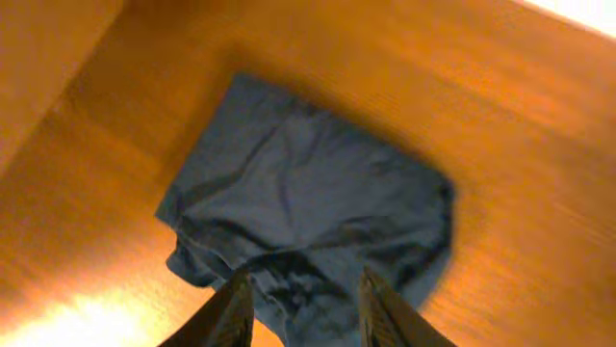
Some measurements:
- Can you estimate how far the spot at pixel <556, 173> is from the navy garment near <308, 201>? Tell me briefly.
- About 294mm, straight-line.
